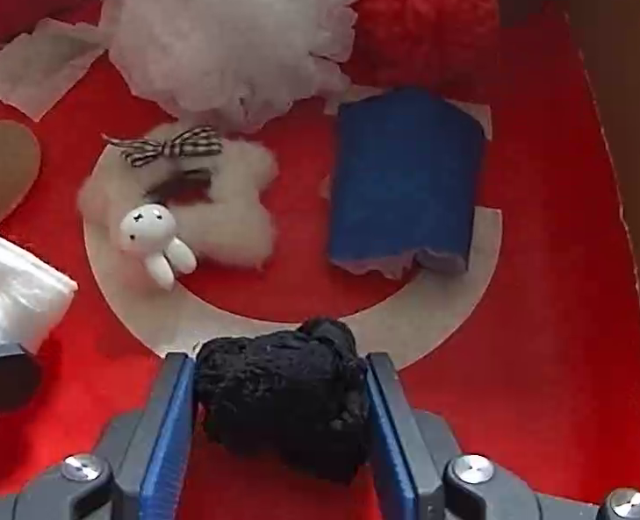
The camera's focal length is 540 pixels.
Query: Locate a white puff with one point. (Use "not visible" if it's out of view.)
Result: [230, 18]
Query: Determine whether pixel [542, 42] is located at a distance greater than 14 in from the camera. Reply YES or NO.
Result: NO
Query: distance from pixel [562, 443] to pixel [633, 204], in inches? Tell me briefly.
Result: Approximately 2.6 in.
